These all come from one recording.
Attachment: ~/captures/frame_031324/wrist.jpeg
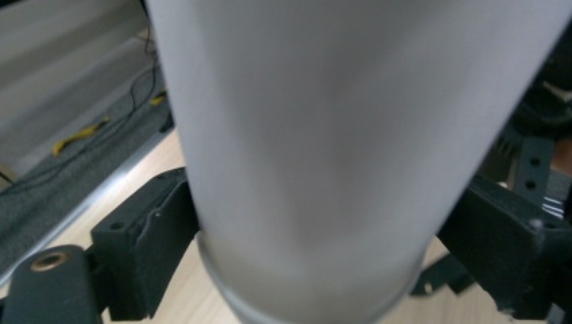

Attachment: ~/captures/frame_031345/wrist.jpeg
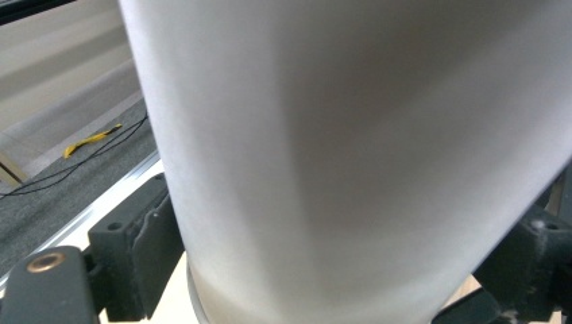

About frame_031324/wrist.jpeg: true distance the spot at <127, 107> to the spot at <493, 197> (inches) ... 69
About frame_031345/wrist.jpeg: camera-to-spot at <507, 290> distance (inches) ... 3
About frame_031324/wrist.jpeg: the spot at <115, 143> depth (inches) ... 55
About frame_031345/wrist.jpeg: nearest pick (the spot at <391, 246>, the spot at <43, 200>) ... spot at <391, 246>
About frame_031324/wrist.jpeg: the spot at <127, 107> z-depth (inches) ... 61
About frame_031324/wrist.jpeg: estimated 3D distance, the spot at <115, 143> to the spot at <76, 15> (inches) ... 22
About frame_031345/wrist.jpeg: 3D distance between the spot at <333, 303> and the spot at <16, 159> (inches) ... 70
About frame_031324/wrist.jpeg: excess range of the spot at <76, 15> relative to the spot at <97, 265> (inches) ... 47
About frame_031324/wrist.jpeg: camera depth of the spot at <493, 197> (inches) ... 3
